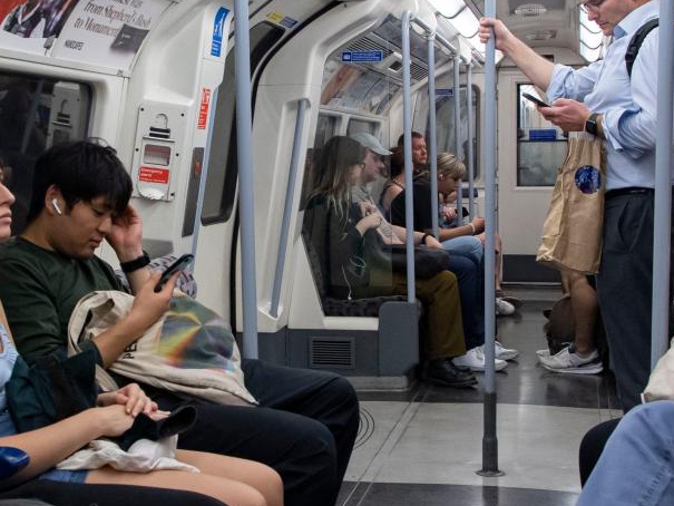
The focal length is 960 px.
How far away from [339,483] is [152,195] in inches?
79.7

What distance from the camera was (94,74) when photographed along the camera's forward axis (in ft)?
12.9

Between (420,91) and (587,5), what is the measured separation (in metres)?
5.85

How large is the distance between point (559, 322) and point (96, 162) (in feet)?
14.5

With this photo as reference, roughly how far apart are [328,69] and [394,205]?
1.22m

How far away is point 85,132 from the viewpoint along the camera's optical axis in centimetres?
406

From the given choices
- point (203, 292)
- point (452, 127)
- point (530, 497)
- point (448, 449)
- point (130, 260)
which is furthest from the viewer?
point (452, 127)

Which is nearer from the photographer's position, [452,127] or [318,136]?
[318,136]

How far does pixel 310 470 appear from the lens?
2.61 metres

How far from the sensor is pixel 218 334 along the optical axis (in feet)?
9.12

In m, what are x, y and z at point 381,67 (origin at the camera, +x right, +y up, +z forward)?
(0.34, 1.39, 7.11)

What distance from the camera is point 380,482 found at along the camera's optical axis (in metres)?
4.08

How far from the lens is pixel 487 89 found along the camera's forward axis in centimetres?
381

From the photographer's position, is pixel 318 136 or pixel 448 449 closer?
pixel 448 449

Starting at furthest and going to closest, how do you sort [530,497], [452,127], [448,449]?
[452,127], [448,449], [530,497]

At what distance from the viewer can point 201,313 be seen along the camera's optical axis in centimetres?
276

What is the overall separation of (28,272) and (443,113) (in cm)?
708

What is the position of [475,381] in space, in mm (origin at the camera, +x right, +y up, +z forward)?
(845, -782, 5832)

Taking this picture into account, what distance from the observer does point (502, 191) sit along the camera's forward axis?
1072 centimetres

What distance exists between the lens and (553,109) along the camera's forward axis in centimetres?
307

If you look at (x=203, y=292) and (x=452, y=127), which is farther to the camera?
(x=452, y=127)

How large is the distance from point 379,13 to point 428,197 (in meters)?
2.03

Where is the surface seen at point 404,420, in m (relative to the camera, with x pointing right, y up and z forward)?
(0.36, -0.88, 5.09)
